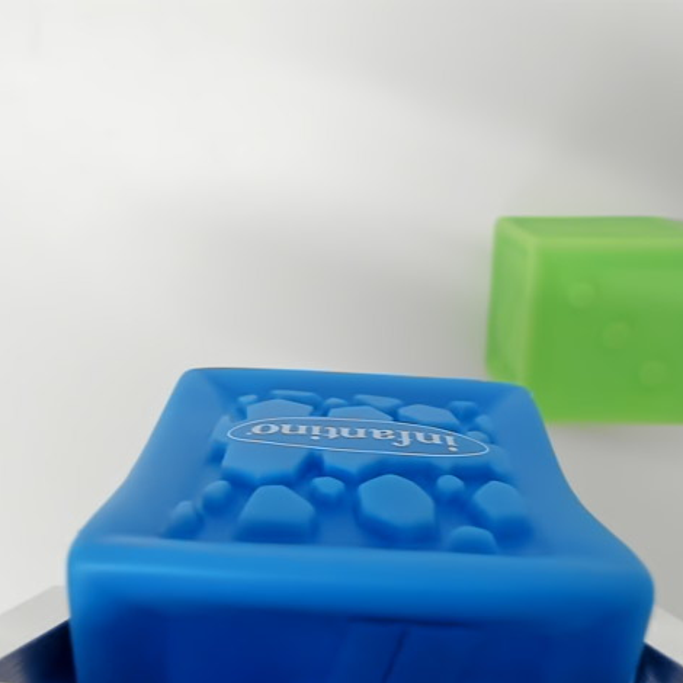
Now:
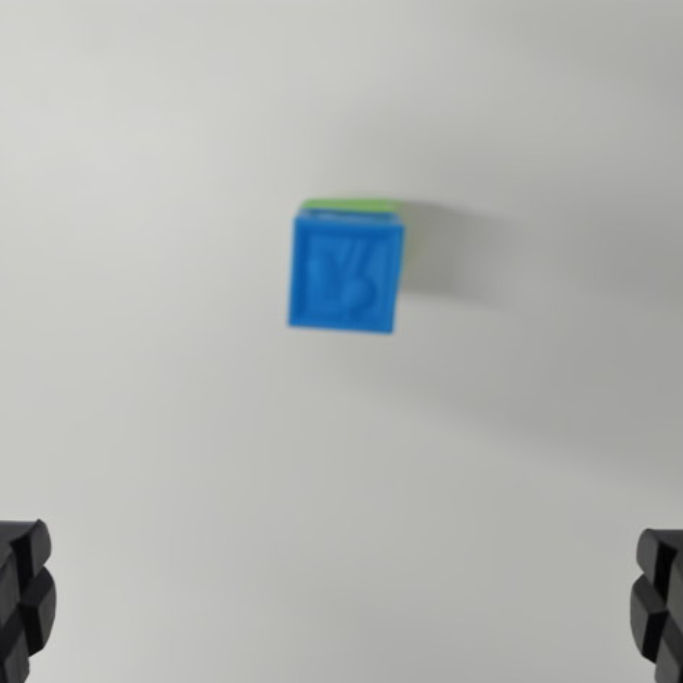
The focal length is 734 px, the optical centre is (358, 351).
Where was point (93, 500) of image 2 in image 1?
out of view
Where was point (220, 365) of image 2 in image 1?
hidden
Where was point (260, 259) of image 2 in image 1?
[411, 320]
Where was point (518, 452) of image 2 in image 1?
out of view
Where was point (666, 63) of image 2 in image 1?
out of view
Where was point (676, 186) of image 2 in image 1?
out of view
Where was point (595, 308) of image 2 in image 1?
out of view
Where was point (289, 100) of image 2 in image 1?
[486, 32]
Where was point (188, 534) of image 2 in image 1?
out of view
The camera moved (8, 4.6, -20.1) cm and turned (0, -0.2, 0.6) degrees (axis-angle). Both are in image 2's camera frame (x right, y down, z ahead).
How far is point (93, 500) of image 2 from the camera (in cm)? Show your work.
In image 1: out of view, so can't triangulate
Estimated depth ~ 50.3 cm
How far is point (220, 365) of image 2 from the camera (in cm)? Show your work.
In image 1: hidden, so can't triangulate
Estimated depth ~ 47.8 cm
